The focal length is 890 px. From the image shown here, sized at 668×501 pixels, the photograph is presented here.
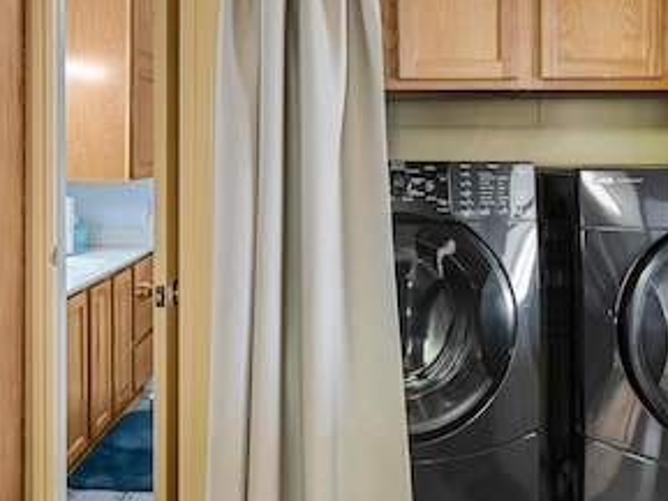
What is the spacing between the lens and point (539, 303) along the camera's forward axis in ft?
7.45

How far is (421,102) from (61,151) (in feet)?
4.65

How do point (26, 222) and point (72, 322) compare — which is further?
point (72, 322)

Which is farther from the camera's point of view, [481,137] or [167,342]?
[481,137]

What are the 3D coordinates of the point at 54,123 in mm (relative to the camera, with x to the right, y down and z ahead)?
(-1027, -464, 3304)

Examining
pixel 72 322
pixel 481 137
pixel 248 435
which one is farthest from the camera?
pixel 72 322

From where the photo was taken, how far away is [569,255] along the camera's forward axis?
2.21m

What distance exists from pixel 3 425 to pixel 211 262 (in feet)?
5.01

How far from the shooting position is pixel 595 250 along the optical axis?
2.13 metres

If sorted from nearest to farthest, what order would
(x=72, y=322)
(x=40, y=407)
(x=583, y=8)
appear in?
1. (x=583, y=8)
2. (x=40, y=407)
3. (x=72, y=322)

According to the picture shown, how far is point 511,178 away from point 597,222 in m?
0.23

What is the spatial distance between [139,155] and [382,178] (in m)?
3.18

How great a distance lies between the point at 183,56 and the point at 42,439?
187 centimetres

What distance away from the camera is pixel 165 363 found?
7.20ft

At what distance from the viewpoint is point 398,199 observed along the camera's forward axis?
214 cm

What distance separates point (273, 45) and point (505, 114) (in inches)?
42.0

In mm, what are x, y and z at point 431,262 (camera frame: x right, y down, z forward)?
(234, 29, 2156)

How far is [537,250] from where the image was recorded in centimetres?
221

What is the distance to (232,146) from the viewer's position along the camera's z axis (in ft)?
6.28

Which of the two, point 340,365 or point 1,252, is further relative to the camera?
point 1,252

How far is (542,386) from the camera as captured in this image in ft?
8.51

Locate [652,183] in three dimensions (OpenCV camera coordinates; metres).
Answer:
(0.75, -0.16, 2.12)

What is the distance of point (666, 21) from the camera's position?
2.32 metres
